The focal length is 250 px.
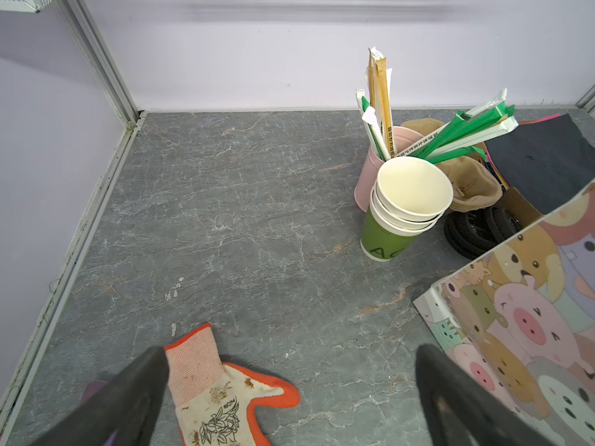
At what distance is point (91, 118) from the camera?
19.39 inches

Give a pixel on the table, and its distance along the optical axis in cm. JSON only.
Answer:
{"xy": [233, 231], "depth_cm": 43.0}

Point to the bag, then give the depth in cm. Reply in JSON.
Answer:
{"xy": [542, 309], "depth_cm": 20.0}

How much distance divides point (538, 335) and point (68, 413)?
0.489 meters

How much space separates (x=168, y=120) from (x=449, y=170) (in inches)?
24.13

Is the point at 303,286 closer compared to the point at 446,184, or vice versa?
the point at 446,184

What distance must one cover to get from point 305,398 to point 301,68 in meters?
0.601

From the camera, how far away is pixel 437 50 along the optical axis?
0.579 meters

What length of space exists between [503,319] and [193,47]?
663 millimetres

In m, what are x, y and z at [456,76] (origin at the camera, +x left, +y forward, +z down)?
(-0.387, 0.630, -0.336)

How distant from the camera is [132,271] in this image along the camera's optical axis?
383 mm

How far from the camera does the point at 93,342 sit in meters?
0.328

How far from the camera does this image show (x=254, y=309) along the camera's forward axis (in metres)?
0.364

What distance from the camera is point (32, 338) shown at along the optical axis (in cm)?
35.3

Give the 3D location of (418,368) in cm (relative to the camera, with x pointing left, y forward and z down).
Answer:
(-4.5, 9.6, 5.1)

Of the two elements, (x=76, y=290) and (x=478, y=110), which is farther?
(x=76, y=290)

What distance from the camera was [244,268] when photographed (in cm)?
39.6

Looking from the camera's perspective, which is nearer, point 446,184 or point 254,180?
point 446,184

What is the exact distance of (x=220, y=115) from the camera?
1.969ft
